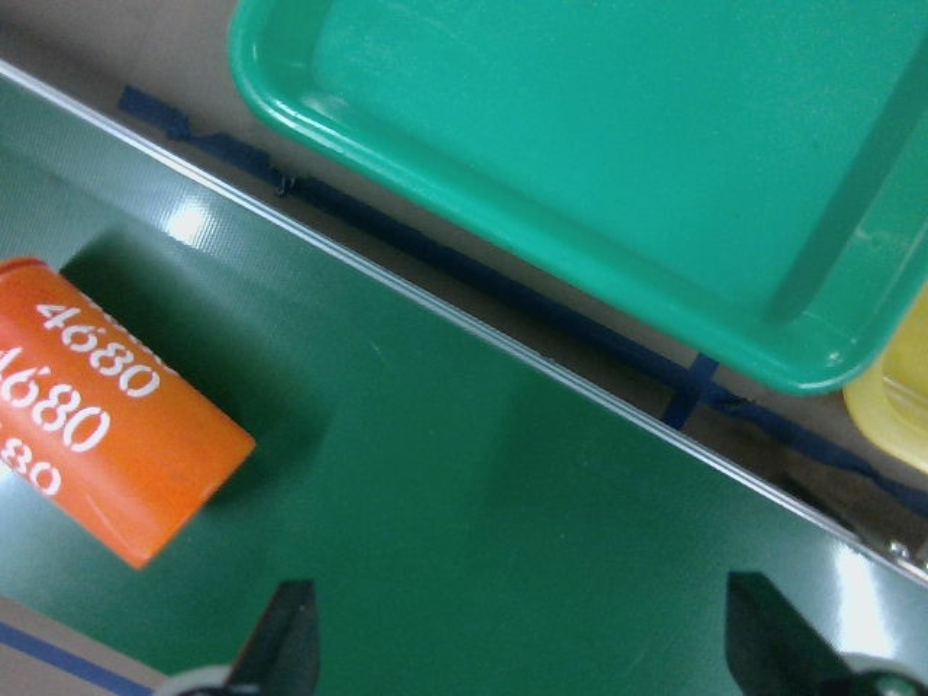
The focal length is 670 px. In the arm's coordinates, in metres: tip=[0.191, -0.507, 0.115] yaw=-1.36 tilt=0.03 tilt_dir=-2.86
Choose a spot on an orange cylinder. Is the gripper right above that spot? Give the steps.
Orange cylinder: at (118, 441)
Going straight down, the gripper lands at: (505, 511)
Error right in the picture ≈ -0.101 m
Error up in the picture ≈ 0.033 m
Picture right, in the arm's axes = (cos(yaw), sin(yaw)) = (cos(-1.36), sin(-1.36)) = (0.209, -0.978)
Picture up, in the arm's axes = (-sin(yaw), cos(yaw)) = (0.978, 0.209)
Move = error right · picture right + error up · picture up = -0.101 · (0.209, -0.978) + 0.033 · (0.978, 0.209) = (0.011, 0.106) m
Goal = tip + move = (0.191, -0.507) + (0.011, 0.106) = (0.202, -0.401) m
Distance to move = √(0.011² + 0.106²) = 0.107 m
Lined up (within 0.02 m)? 0.107 ≥ 0.02, so no
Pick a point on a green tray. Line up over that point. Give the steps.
Green tray: at (711, 163)
Going straight down, the gripper lands at: (505, 511)
Error right in the picture ≈ 0.082 m
Error up in the picture ≈ 0.111 m
Picture right, in the arm's axes = (cos(yaw), sin(yaw)) = (cos(-1.36), sin(-1.36)) = (0.209, -0.978)
Picture up, in the arm's axes = (-sin(yaw), cos(yaw)) = (0.978, 0.209)
Move = error right · picture right + error up · picture up = 0.082 · (0.209, -0.978) + 0.111 · (0.978, 0.209) = (0.126, -0.057) m
Goal = tip + move = (0.191, -0.507) + (0.126, -0.057) = (0.317, -0.564) m
Distance to move = √(0.126² + (-0.057)²) = 0.138 m
Lined up to begin with (within 0.02 m)? 0.138 ≥ 0.02, so no
